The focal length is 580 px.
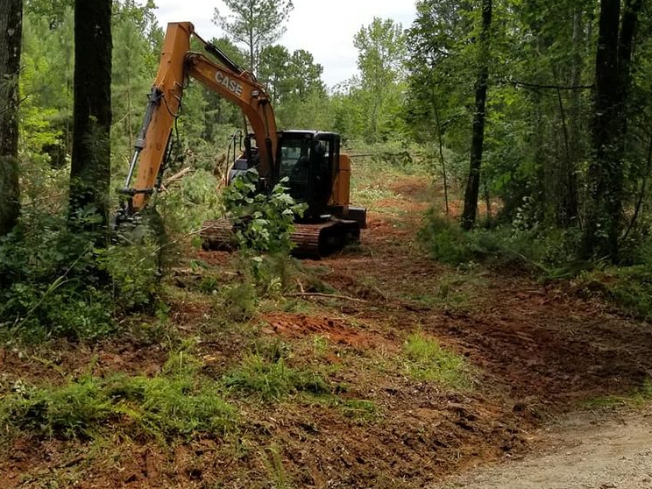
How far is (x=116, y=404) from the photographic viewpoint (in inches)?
153

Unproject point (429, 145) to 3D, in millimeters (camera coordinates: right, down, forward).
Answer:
(3226, -3128, 18059)

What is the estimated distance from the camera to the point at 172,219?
18.9ft

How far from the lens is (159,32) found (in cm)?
3523

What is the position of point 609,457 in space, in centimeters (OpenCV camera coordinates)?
(188, 140, 408)

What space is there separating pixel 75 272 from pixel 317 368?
2.30 meters

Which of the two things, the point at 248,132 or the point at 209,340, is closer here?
the point at 209,340

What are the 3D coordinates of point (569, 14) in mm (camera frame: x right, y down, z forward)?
(4273, -4055, 10055)

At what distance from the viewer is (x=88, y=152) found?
17.8 ft

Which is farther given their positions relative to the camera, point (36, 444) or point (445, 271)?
point (445, 271)

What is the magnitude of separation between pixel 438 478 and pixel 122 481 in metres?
1.92

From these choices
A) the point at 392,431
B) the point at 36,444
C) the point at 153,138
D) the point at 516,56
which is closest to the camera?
the point at 36,444

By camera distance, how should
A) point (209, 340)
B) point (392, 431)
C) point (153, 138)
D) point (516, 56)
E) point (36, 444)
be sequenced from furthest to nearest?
point (516, 56) → point (153, 138) → point (209, 340) → point (392, 431) → point (36, 444)

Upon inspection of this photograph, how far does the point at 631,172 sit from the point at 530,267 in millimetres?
2243

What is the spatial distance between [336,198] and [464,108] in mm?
3772

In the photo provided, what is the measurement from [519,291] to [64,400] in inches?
283

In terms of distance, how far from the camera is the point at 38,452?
11.3 feet

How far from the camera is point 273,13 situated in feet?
106

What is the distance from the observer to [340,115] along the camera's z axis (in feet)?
160

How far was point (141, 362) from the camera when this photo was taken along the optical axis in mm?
4633

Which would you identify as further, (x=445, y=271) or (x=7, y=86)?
(x=445, y=271)

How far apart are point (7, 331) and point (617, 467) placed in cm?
447

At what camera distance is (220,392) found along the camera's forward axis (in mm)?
4300
